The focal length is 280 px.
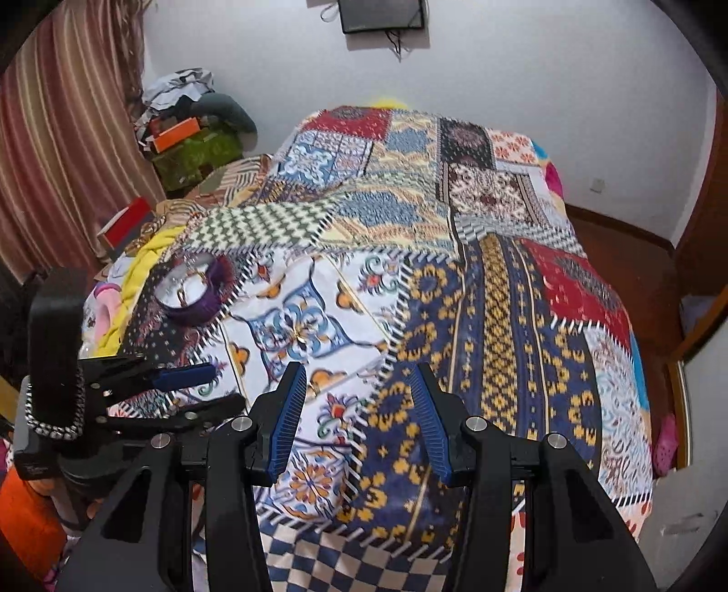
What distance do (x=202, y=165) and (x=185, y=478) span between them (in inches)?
57.53

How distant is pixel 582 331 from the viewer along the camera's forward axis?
18.6 cm

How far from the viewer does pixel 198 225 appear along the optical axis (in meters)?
0.422

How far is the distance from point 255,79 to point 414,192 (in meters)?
1.523

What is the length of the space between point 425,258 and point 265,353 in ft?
0.632

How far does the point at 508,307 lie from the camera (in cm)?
21.8

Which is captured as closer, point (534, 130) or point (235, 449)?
point (235, 449)

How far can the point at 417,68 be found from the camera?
3.293ft

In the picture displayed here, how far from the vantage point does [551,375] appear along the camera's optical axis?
0.163 meters

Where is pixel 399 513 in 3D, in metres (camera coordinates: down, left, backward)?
(0.121, -0.026, -0.125)

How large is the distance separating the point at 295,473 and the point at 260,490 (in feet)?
0.103

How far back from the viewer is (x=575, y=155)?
3.330 ft

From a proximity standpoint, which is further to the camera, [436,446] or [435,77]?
[435,77]

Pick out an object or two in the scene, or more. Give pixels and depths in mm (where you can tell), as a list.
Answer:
- silver chain (50, 428)
- yellow blanket (137, 260): 493 mm
- box (196, 296): 303 mm

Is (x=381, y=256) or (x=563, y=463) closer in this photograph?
(x=563, y=463)

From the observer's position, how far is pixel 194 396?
9.28 inches

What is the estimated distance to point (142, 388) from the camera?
0.531 feet

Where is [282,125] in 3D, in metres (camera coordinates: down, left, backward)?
(-1.079, 0.448, -1.451)
